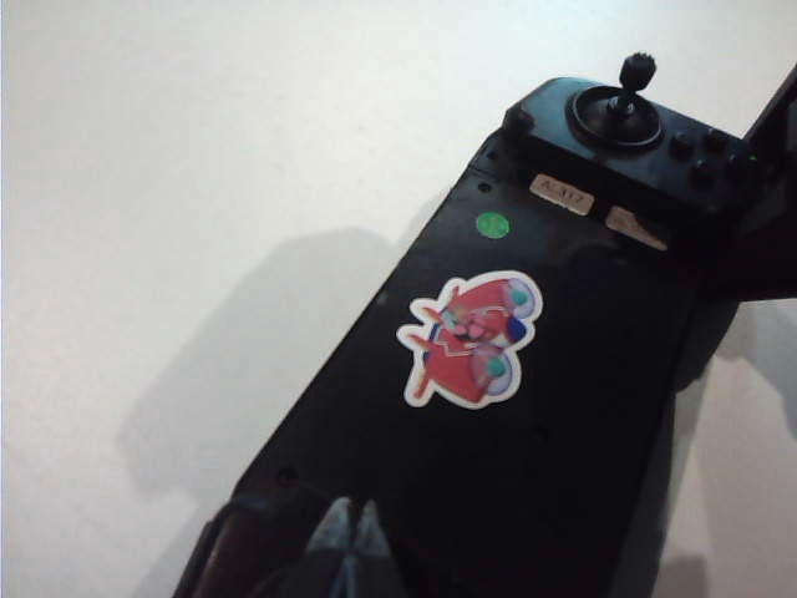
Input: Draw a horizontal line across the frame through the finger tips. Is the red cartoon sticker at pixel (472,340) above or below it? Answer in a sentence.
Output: The red cartoon sticker at pixel (472,340) appears above the finger tips in the frame.
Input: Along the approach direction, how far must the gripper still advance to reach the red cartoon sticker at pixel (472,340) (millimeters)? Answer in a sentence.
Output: The remaining forward travel before the fingers are even with the red cartoon sticker at pixel (472,340) is 59 mm.
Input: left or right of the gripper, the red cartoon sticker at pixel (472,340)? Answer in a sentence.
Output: Compared with the jaws, the red cartoon sticker at pixel (472,340) is off to the right.
